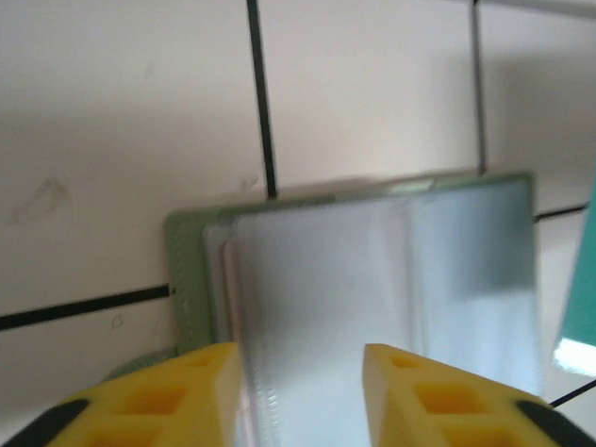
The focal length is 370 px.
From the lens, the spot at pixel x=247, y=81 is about 11.8 centimeters away.
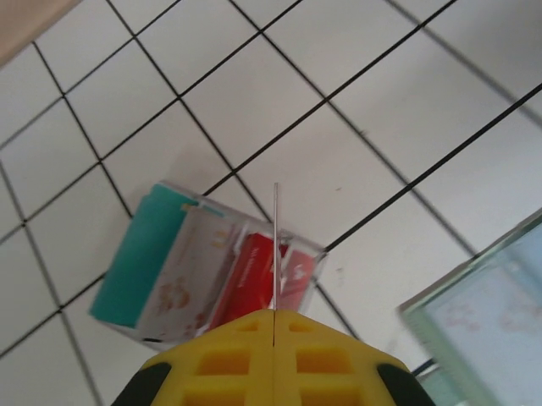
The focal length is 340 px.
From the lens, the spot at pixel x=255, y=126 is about 29.2 centimeters away.
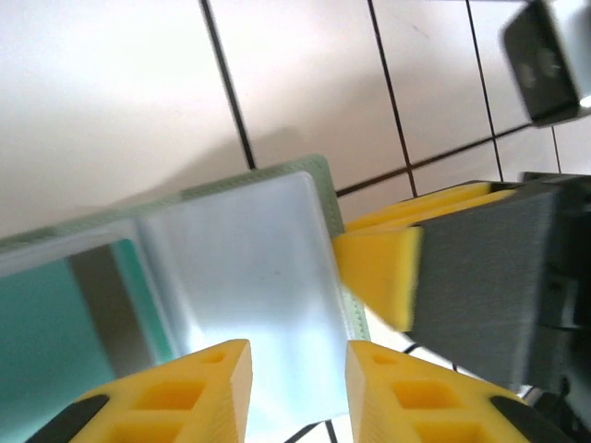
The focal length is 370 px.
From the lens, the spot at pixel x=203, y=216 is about 14.3 centimeters away.
